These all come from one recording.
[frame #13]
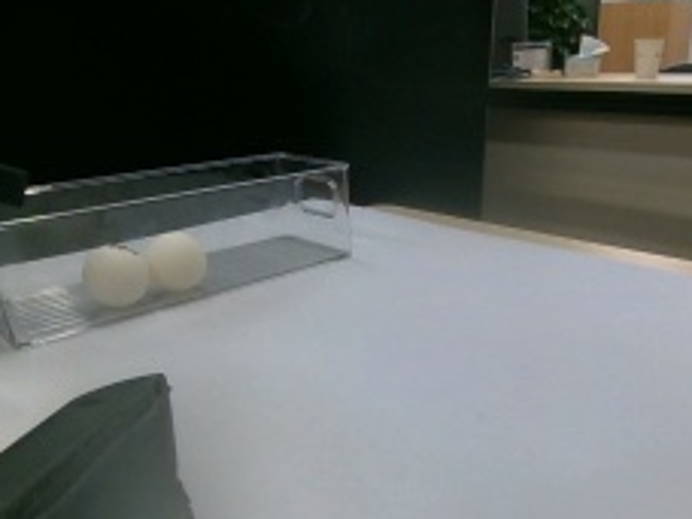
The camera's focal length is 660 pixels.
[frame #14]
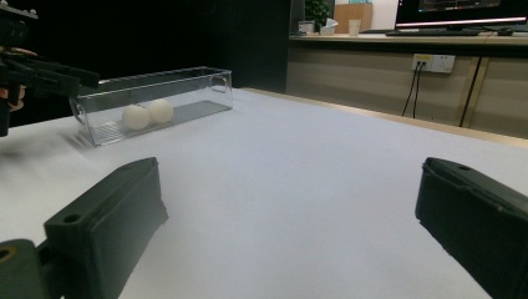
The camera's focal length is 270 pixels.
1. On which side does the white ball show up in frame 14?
left
